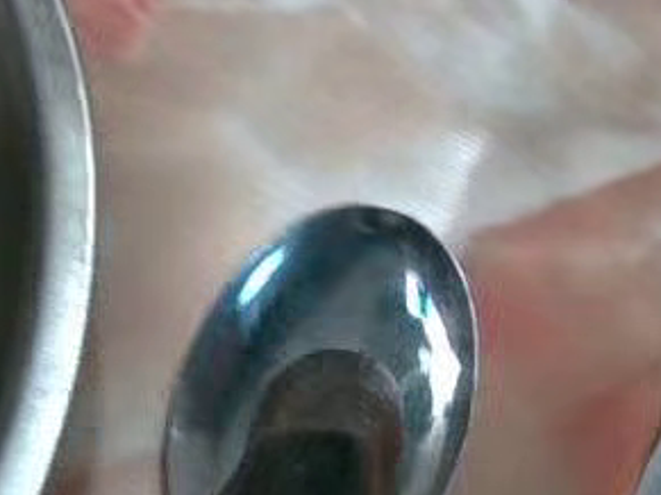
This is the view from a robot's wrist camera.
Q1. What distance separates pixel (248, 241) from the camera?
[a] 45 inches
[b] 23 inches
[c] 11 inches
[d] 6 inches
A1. [d] 6 inches

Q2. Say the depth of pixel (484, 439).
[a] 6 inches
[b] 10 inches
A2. [a] 6 inches

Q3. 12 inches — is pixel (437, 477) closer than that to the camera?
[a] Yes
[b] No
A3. [a] Yes

